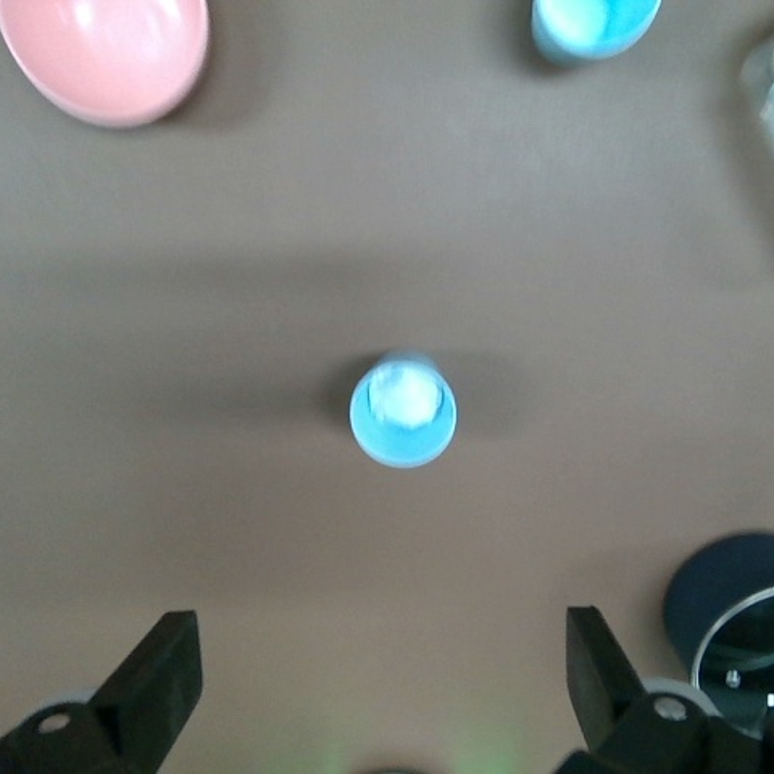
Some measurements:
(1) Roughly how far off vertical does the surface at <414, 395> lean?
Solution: ~79°
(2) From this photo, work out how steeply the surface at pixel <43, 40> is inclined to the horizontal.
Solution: ~44°
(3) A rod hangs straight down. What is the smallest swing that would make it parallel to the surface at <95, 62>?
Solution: ~69°
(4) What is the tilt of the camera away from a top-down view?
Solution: ~18°
